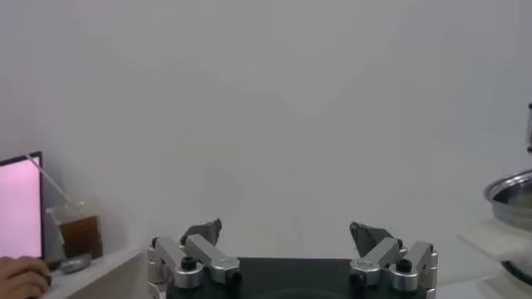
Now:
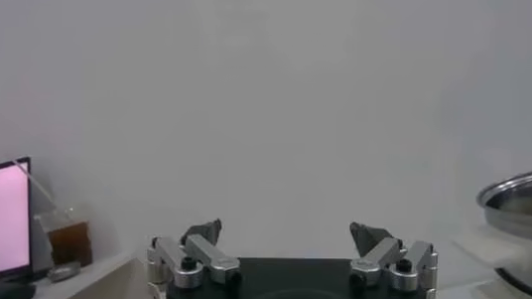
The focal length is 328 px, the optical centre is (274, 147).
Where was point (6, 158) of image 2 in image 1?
[18, 152]
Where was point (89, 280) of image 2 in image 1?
[100, 272]
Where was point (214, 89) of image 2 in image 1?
[222, 85]
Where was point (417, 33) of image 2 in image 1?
[424, 29]
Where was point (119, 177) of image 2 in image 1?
[128, 172]
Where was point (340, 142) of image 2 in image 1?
[347, 138]
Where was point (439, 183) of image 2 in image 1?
[445, 179]
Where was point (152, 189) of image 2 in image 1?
[160, 183]
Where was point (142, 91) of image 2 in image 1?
[151, 87]
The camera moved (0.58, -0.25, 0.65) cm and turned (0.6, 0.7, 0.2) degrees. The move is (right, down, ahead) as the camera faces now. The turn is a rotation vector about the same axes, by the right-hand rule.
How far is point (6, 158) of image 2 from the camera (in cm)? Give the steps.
Match in image 1: (18, 152)
Lens distortion: small
Without the rotation = (18, 152) rotated by (-0.6, -0.7, -0.2) degrees = (11, 156)
Shift in x = 11 - 6 = 5 px, too small to triangulate
Depth ≈ 73.3 cm
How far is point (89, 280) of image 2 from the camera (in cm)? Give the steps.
Match in image 1: (100, 272)
Lens distortion: small
Without the rotation = (100, 272) rotated by (-0.6, -0.7, -0.2) degrees = (95, 277)
Shift in x = 95 - 89 = 6 px, too small to triangulate
Depth ≈ 56.8 cm
